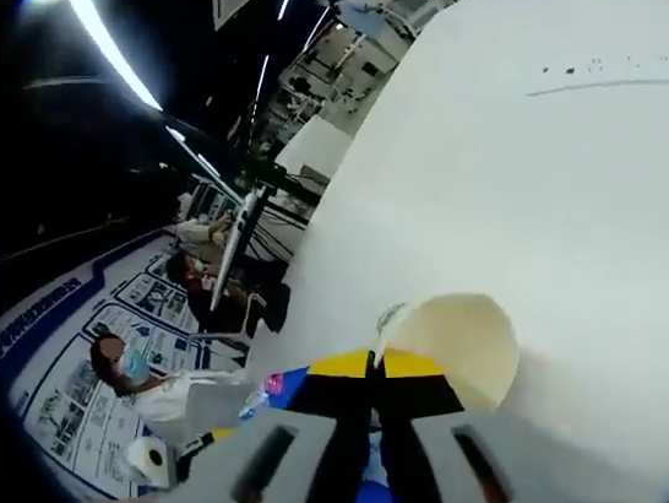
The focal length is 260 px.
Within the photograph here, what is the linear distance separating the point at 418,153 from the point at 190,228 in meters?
2.163

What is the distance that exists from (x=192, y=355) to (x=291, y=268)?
7.359 feet

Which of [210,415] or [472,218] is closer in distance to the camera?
[472,218]

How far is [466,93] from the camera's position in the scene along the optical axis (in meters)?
0.262

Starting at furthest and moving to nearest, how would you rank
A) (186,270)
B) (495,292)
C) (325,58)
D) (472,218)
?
(325,58) > (186,270) > (472,218) > (495,292)

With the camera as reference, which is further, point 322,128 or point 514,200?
point 322,128

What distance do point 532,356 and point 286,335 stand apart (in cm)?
40.8

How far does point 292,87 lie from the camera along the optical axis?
14.856ft

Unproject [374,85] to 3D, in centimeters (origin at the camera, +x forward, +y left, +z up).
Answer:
(384.5, -62.3, 292.6)

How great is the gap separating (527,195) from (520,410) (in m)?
0.152

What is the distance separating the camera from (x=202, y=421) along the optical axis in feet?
1.286

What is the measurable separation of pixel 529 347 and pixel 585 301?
0.044m

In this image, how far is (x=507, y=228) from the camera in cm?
15.9

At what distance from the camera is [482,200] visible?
0.191 metres

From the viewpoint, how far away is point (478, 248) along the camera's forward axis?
17.9 centimetres

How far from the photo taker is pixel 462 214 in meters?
0.207

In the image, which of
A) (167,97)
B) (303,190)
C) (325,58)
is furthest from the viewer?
(325,58)

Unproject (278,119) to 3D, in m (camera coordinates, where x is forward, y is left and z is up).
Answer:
(4.857, 1.251, 2.727)

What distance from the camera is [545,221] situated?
0.131 m

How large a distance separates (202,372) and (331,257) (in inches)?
32.81

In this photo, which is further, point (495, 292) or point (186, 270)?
point (186, 270)

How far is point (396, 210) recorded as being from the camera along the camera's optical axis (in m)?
0.304

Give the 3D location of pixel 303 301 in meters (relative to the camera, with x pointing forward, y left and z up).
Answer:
(0.446, 0.056, -0.087)
